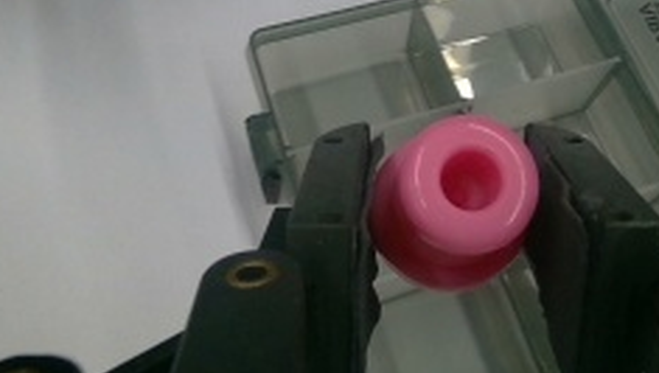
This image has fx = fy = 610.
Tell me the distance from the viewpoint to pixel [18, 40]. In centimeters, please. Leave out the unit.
26.7
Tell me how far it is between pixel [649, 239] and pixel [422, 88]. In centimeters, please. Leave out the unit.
19.5
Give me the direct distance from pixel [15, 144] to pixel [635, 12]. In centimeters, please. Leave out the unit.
27.3
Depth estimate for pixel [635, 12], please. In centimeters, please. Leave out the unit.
26.5
